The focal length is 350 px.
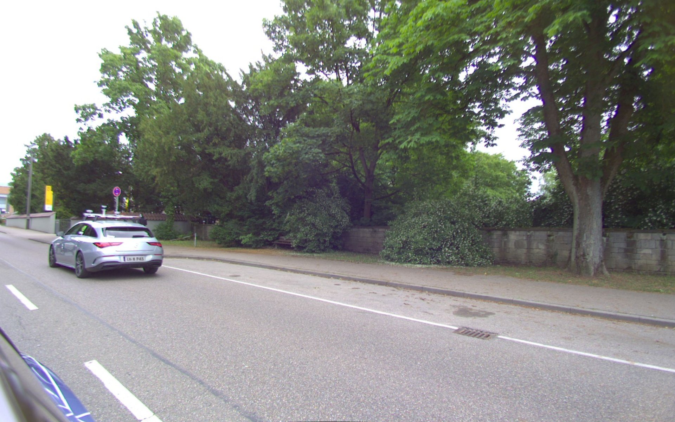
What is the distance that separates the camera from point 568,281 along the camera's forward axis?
30.0 feet

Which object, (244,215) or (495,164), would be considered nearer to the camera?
(244,215)

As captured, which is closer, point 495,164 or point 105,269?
point 105,269

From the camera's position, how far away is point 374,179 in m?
18.9

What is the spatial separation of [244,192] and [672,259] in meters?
17.1

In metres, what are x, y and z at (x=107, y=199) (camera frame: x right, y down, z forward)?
(-16.98, -0.73, 26.50)

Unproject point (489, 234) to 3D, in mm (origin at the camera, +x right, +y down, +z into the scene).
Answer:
(5741, 885, 12770)

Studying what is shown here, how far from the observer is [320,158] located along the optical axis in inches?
488

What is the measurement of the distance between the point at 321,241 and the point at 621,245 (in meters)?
10.8

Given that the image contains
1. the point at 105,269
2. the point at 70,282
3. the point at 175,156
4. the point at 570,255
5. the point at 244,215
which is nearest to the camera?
the point at 105,269

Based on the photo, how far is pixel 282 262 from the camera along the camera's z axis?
44.3 feet

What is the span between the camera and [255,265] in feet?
41.2

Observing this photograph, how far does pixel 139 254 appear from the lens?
770 cm

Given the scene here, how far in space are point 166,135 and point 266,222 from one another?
6525 mm

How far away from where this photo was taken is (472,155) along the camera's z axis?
119 ft

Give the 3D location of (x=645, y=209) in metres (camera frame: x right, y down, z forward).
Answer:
(10.12, 0.00, 11.32)

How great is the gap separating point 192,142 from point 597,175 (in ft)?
53.5

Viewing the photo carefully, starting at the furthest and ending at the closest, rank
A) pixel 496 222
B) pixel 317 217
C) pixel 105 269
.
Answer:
pixel 317 217
pixel 496 222
pixel 105 269

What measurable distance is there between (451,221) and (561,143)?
4.08 m

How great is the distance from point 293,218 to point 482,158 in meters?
52.1

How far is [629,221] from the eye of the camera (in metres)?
11.0

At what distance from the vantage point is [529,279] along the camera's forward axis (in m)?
9.62

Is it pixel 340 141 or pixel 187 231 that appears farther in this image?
pixel 187 231
